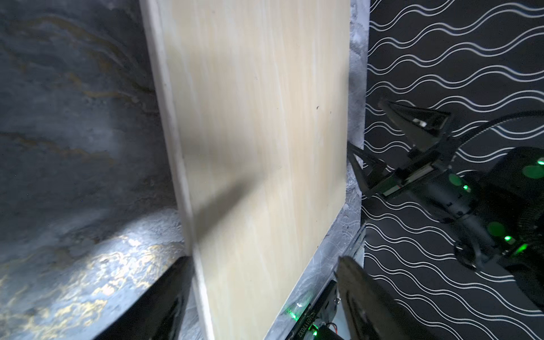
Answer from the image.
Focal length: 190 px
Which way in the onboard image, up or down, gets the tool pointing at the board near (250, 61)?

Up, in the camera frame.

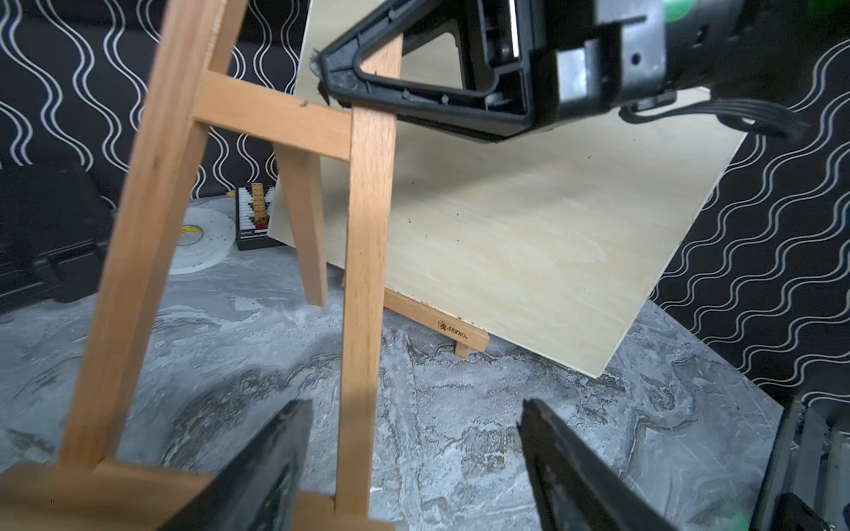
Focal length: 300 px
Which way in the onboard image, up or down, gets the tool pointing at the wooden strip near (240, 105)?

Up, in the camera frame.

